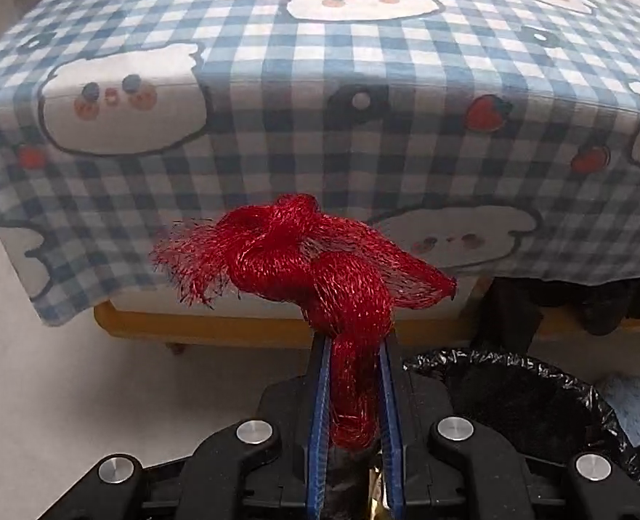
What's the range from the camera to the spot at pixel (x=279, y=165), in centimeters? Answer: Approximately 24.1 cm.
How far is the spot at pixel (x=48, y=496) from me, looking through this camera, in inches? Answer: Approximately 18.9 in.
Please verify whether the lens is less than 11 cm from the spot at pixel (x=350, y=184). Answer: No
